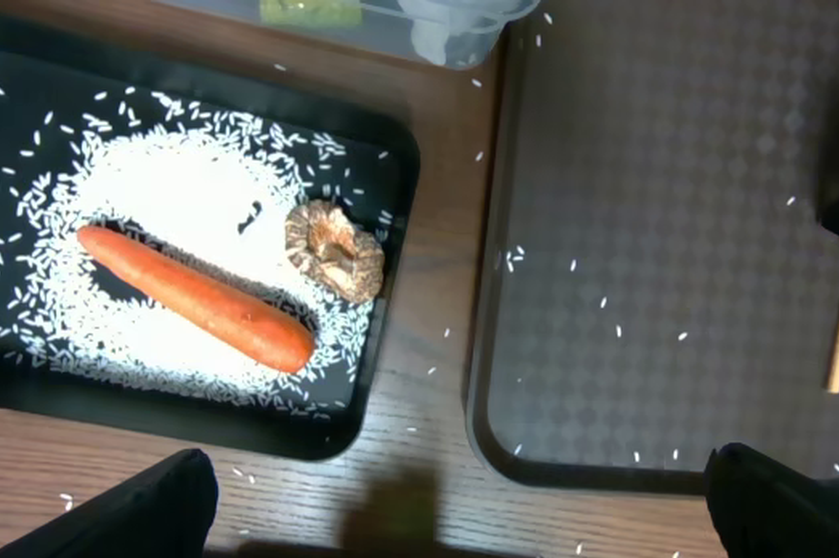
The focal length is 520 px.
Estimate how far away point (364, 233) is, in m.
0.288
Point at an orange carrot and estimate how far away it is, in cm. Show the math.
Position in the image: (225, 311)
Edge pixels: (78, 235), (309, 357)
Span in pixels = √((309 - 78)² + (357 - 235)²) = 261 px
True span ≈ 14.0 cm
Distance from the camera = focal length · true span / span in pixels = 520 · 14.0 / 261 = 27.9 cm
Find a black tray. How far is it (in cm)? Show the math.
Position in the image: (58, 66)
Edge pixels: (115, 425), (187, 65)
Span in pixels = √((187 - 115)² + (425 - 65)²) = 367 px
True span ≈ 20.0 cm
Distance from the camera = focal length · true span / span in pixels = 520 · 20.0 / 367 = 28.3 cm
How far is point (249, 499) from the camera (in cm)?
30.7
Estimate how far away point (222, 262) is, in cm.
29.5
